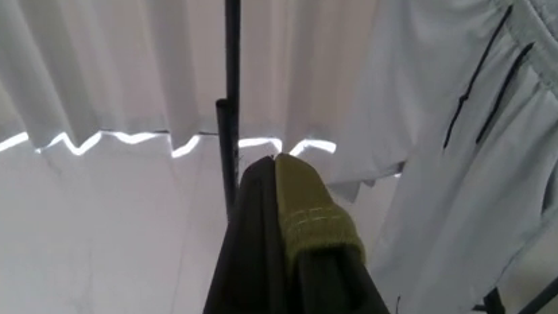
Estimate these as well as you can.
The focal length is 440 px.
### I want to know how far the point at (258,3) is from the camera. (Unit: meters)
1.3

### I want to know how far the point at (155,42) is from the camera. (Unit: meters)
1.3

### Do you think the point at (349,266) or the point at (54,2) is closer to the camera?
point at (349,266)

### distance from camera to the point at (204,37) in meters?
1.4

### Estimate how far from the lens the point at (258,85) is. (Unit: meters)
1.5

